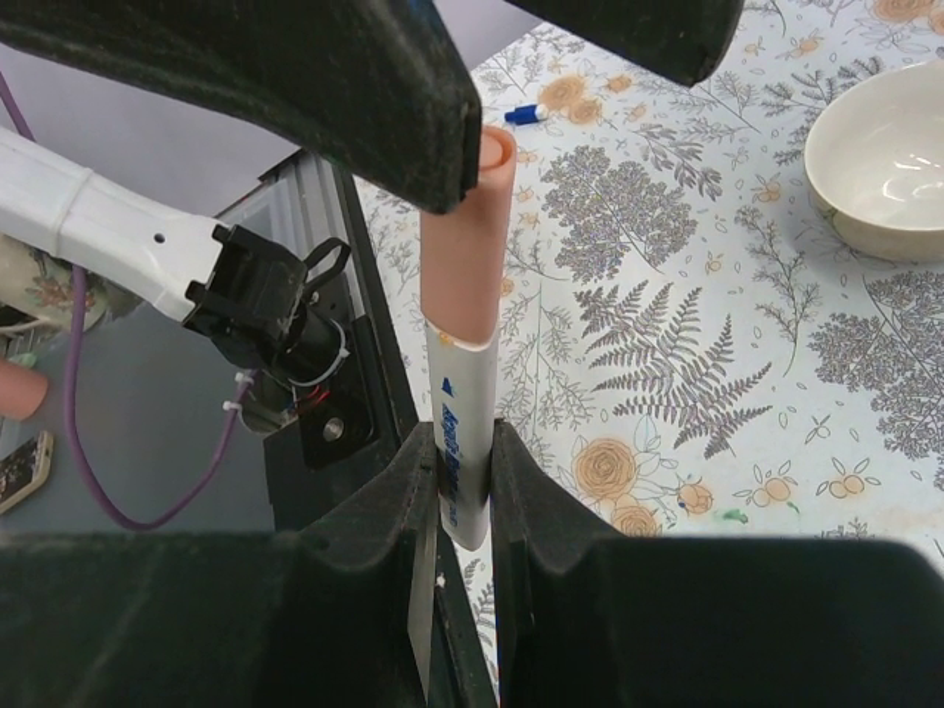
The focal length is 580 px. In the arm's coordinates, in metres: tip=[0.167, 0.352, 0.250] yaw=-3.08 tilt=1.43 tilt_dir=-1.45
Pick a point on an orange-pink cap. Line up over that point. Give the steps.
Orange-pink cap: at (466, 244)
Going straight down, the gripper lands at: (645, 585)
Error right in the image ≈ 0.035 m (as if seen from straight overhead; perspective puts the point's pixel left of the landing spot)
Error up in the image ≈ -0.008 m (as if seen from straight overhead; perspective puts the point's pixel above the landing spot)
Image right, in the arm's axes = (cos(yaw), sin(yaw)) = (cos(-3.08), sin(-3.08)) = (-0.998, -0.062)
Image up, in the arm's axes = (-sin(yaw), cos(yaw)) = (0.062, -0.998)
Move = error right · image right + error up · image up = 0.035 · (-0.998, -0.062) + (-0.008) · (0.062, -0.998) = (-0.035, 0.006) m
New position = tip + move = (0.167, 0.352) + (-0.035, 0.006) = (0.132, 0.358) m
Length of the move = √((-0.035)² + 0.006²) = 0.036 m
Lined up to begin with (within 0.02 m)? 0.036 ≥ 0.02, so no
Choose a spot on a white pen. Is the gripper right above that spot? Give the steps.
White pen: at (460, 376)
Going straight down, the gripper lands at: (645, 585)
Error right in the image ≈ 0.022 m (as if seen from straight overhead; perspective puts the point's pixel left of the landing spot)
Error up in the image ≈ -0.013 m (as if seen from straight overhead; perspective puts the point's pixel above the landing spot)
Image right, in the arm's axes = (cos(yaw), sin(yaw)) = (cos(-3.08), sin(-3.08)) = (-0.998, -0.062)
Image up, in the arm's axes = (-sin(yaw), cos(yaw)) = (0.062, -0.998)
Move = error right · image right + error up · image up = 0.022 · (-0.998, -0.062) + (-0.013) · (0.062, -0.998) = (-0.023, 0.012) m
New position = tip + move = (0.167, 0.352) + (-0.023, 0.012) = (0.144, 0.364) m
Length of the move = √((-0.023)² + 0.012²) = 0.026 m
Lined up (within 0.02 m)? 0.026 ≥ 0.02, so no
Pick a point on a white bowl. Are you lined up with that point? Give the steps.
White bowl: at (885, 155)
Going straight down, the gripper lands at: (645, 585)
Error right in the image ≈ 0.187 m
Error up in the image ≈ 0.228 m
Image right, in the arm's axes = (cos(yaw), sin(yaw)) = (cos(-3.08), sin(-3.08)) = (-0.998, -0.062)
Image up, in the arm's axes = (-sin(yaw), cos(yaw)) = (0.062, -0.998)
Move = error right · image right + error up · image up = 0.187 · (-0.998, -0.062) + 0.228 · (0.062, -0.998) = (-0.172, -0.239) m
New position = tip + move = (0.167, 0.352) + (-0.172, -0.239) = (-0.005, 0.113) m
Length of the move = √((-0.172)² + (-0.239)²) = 0.294 m
Lined up (within 0.02 m)? 0.294 ≥ 0.02, so no
